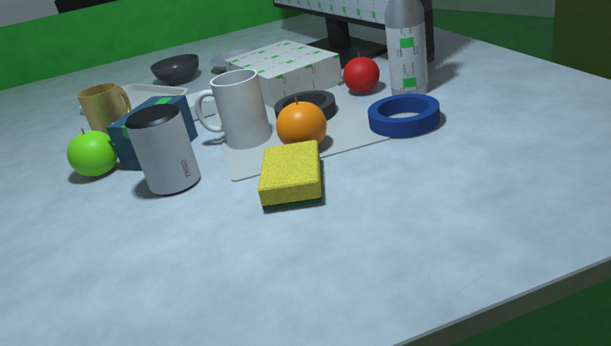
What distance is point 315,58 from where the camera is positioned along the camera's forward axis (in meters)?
0.910

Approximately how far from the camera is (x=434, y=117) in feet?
2.301

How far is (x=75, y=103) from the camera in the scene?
3.780 ft

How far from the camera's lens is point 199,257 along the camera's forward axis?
0.540 metres

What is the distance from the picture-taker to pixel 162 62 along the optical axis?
117.0cm

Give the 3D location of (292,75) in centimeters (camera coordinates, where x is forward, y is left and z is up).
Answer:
(87.9, 2.3, 17.6)

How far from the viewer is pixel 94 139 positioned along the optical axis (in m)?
0.742

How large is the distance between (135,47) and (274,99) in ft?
2.564

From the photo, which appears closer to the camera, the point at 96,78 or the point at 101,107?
the point at 101,107

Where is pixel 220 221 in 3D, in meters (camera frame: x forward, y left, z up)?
(0.597, 0.104, -0.059)

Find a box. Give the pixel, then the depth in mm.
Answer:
(290,69), 880 mm

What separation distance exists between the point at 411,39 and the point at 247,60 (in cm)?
35.5

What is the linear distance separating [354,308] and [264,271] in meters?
0.110

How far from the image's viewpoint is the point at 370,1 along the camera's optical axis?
2.988 ft

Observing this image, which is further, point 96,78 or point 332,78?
point 96,78

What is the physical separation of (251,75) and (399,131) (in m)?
0.246

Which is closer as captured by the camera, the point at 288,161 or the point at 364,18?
the point at 288,161

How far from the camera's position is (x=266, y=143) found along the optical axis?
2.506 ft

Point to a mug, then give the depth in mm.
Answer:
(238,109), 725 mm
